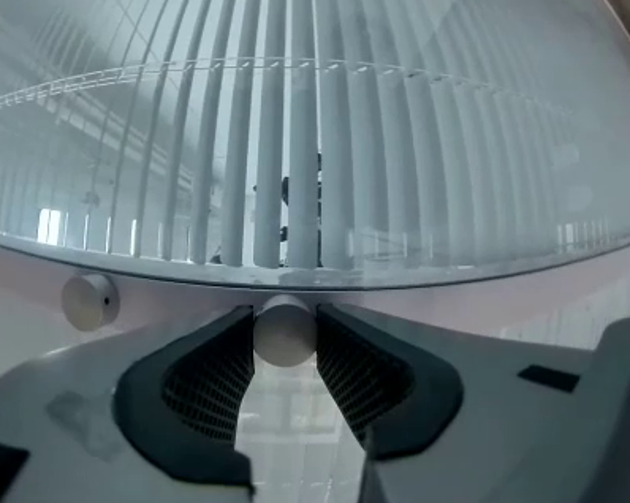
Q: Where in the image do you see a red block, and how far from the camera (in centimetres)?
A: The camera can't see the red block from here.
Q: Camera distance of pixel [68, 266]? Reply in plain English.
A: Relative to the camera, pixel [68, 266] sits at a depth of 10.7 centimeters.
